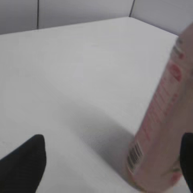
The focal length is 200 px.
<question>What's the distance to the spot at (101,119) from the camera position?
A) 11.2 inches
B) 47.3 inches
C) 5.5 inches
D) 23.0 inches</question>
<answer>A</answer>
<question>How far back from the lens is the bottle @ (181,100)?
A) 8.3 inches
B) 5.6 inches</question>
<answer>B</answer>
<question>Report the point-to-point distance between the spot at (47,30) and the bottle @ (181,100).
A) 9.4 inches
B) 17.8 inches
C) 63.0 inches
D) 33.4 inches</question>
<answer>B</answer>
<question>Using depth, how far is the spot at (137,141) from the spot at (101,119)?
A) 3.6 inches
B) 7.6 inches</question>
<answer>A</answer>
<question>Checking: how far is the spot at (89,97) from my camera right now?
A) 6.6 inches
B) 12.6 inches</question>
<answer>B</answer>
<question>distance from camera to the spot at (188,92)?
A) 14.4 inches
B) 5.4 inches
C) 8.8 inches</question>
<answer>B</answer>
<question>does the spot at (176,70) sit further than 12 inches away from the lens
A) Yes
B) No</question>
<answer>B</answer>
